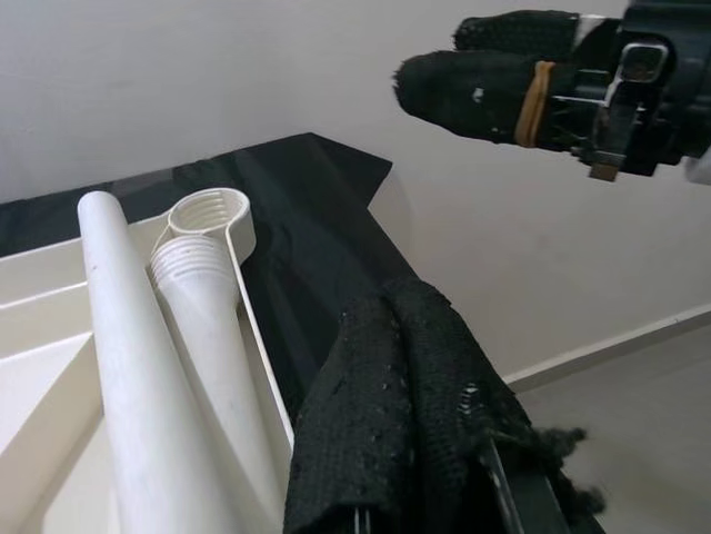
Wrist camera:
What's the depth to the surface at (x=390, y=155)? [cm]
47.7 cm
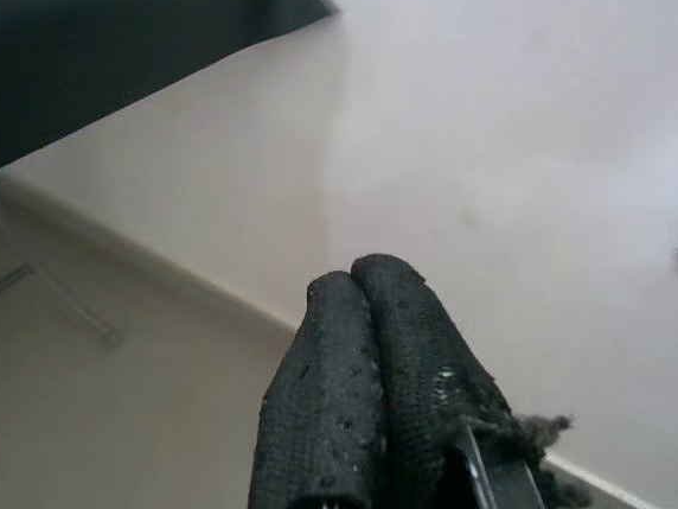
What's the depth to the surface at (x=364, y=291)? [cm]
8.5 cm
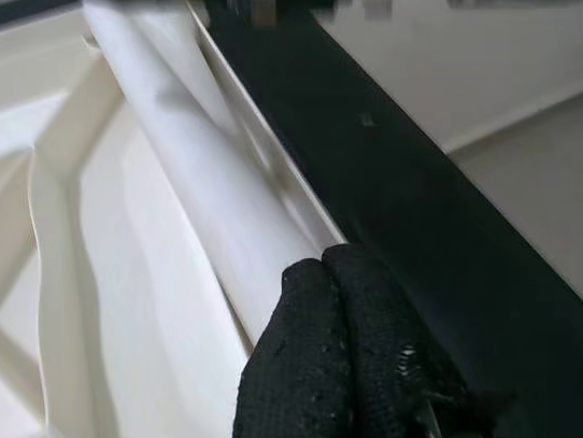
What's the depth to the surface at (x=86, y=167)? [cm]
24.1 cm
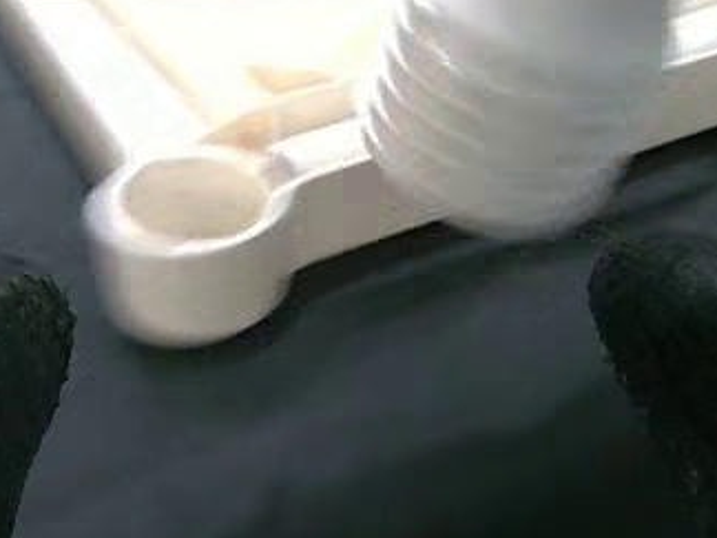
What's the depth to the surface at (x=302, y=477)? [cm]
21.5 cm
